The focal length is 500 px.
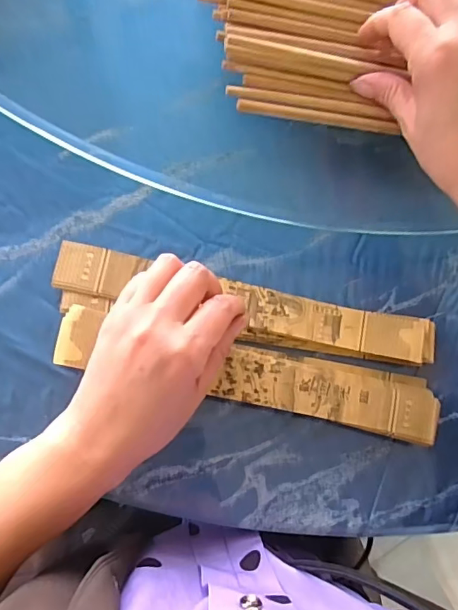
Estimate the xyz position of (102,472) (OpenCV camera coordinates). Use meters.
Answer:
(-0.075, 0.099, 0.281)

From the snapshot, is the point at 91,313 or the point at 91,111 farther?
the point at 91,111

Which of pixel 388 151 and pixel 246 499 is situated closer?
pixel 246 499

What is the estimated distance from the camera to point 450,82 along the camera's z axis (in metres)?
0.307

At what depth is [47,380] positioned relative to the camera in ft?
1.099

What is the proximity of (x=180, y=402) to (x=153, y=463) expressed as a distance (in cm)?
7.4

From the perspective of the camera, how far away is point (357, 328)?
365 mm

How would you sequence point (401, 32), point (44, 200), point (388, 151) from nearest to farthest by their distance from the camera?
point (401, 32) → point (44, 200) → point (388, 151)

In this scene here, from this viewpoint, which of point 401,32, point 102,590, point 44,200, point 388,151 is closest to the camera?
point 102,590

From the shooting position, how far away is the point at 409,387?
35.7 centimetres

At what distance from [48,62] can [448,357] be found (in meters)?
0.361

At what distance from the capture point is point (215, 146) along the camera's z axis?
399mm

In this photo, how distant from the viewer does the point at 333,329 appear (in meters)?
0.362

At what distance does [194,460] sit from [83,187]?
0.210m

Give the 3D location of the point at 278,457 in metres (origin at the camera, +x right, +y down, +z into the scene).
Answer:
(0.036, 0.109, 0.344)

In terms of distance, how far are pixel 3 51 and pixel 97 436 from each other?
0.883 feet

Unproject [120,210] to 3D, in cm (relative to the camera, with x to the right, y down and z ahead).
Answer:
(-7.8, -6.6, 37.4)

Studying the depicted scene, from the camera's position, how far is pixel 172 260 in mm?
296

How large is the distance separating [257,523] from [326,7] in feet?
1.148

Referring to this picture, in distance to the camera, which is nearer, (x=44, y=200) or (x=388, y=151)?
(x=44, y=200)

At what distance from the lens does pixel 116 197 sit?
0.375m

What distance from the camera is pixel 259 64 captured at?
36.9cm

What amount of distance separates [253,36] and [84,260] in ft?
0.614
